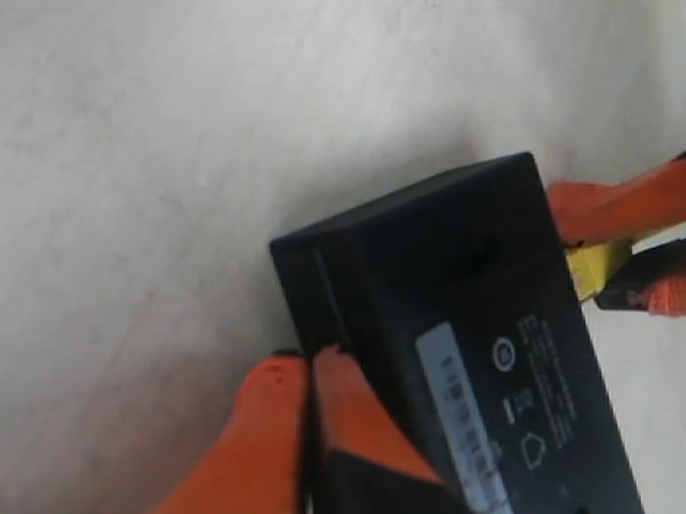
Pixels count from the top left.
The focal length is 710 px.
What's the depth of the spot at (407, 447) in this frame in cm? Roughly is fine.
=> Judging by eye, the spot at (407, 447) is 9 centimetres from the camera.
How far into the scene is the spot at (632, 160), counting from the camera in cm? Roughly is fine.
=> Looking through the camera, the spot at (632, 160) is about 22 centimetres away.
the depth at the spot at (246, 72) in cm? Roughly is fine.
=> From the viewpoint of this photo, the spot at (246, 72) is 14 centimetres away.
